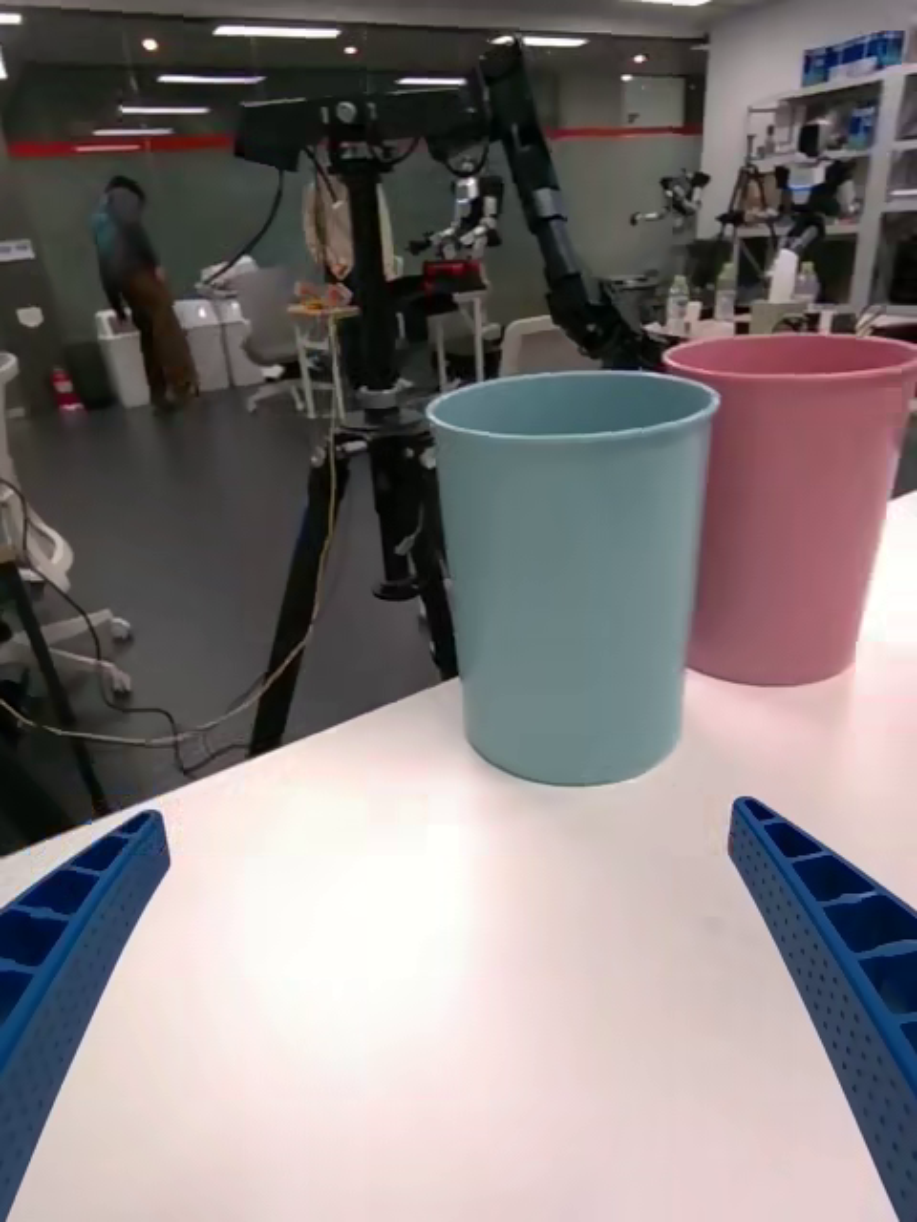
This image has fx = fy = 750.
Input: I need the width of the blue bin at 572,541. [metres] Just the number.
Output: 0.139
Input: Could you estimate how far the blue bin at 572,541 is from the camera, in metres? Just the number.
Output: 0.384
Input: Measure longest side of the blue bin at 572,541. [metres] Just the number.
Output: 0.266
